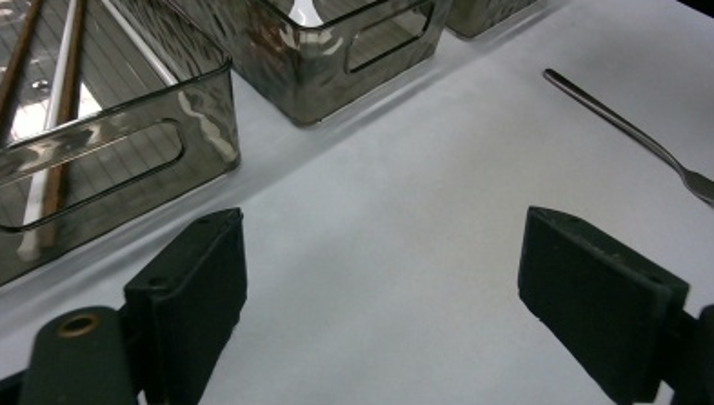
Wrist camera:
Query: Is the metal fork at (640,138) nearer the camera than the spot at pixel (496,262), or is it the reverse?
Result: the spot at pixel (496,262)
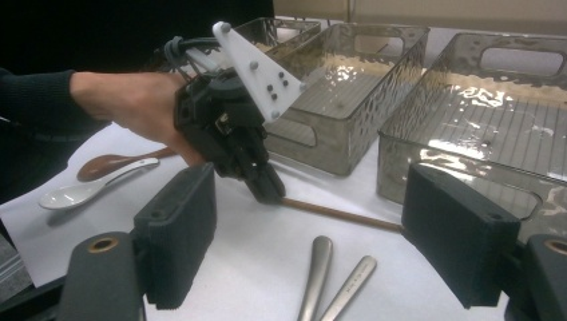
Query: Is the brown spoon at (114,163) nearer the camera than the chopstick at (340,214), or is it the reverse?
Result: the chopstick
